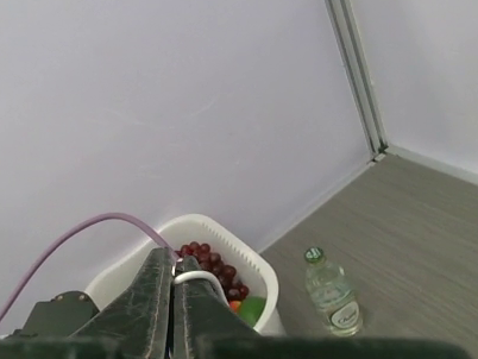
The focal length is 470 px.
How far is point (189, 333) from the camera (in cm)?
8.4
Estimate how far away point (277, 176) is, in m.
0.96
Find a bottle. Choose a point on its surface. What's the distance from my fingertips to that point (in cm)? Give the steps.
Where the fingertips would meet: pixel (172, 263), depth ~ 14.9 cm
Bottle: pixel (331, 291), depth ~ 64.9 cm
Ahead = object depth - fingertip depth = 64.9 - 14.9 = 50.0 cm
Right of the fingertips ~ 21.2 cm
Down from the fingertips ~ 10.0 cm
Straight-line distance = sqrt(ahead**2 + right**2 + down**2) = sqrt(50.0**2 + 21.2**2 + 10.0**2) = 55.2 cm
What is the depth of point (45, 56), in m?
0.70
